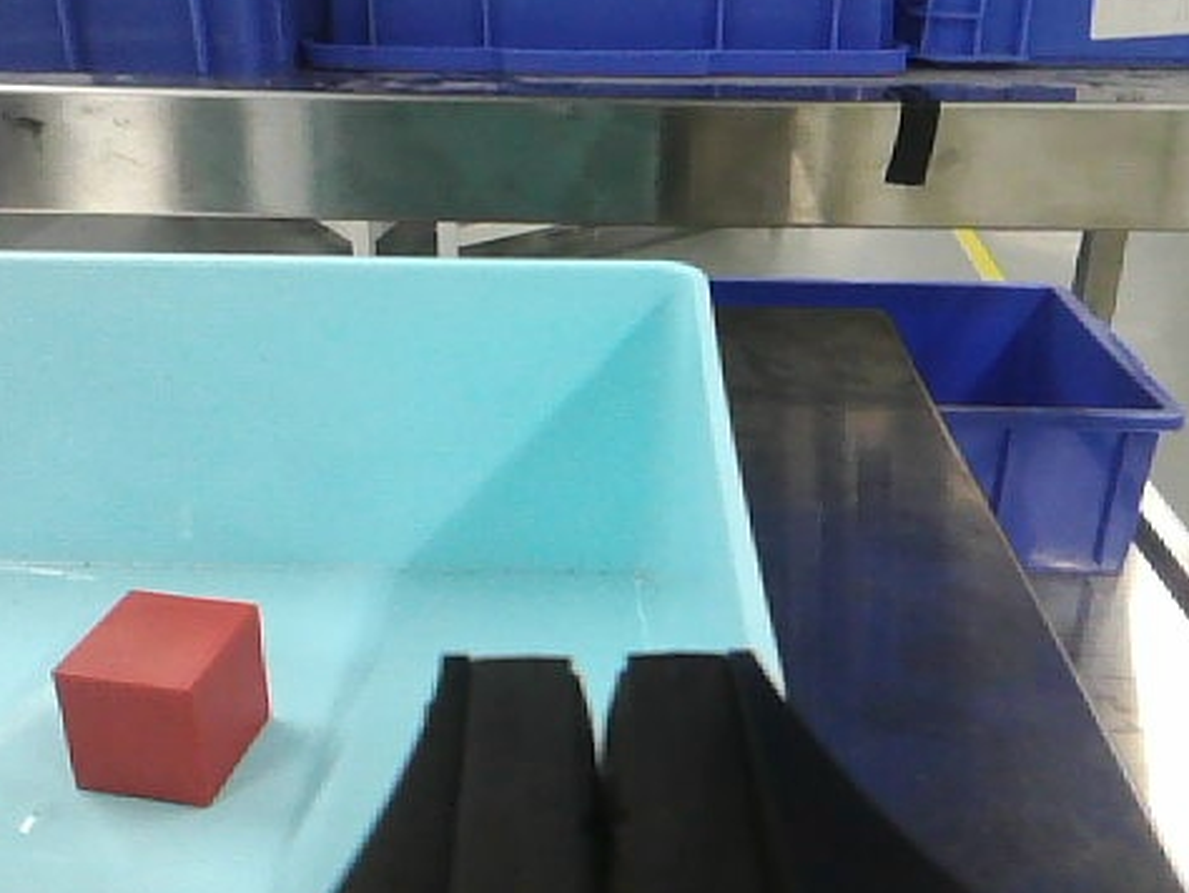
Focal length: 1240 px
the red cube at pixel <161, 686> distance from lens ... 10.7 inches
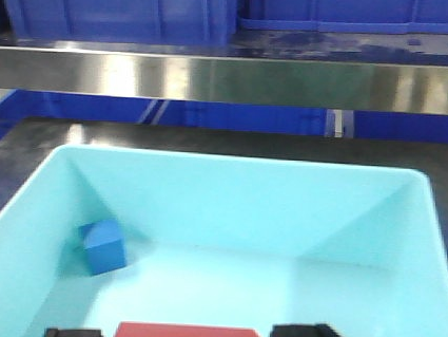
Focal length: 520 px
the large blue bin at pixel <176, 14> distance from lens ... 27.0 inches
